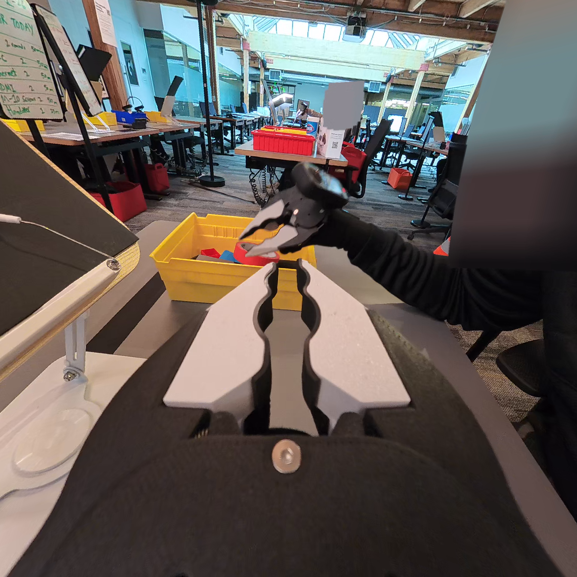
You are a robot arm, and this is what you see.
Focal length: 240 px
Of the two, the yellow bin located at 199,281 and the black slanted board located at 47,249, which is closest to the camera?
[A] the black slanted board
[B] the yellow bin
A
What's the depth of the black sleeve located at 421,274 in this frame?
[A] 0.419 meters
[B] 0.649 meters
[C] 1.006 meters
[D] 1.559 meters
A
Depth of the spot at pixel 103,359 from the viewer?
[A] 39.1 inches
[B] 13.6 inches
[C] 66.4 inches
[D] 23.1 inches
B
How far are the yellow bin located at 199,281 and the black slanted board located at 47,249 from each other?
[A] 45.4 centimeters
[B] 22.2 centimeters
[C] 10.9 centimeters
B
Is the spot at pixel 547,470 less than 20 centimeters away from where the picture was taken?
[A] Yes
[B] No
B
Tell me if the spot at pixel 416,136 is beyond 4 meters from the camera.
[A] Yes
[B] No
A
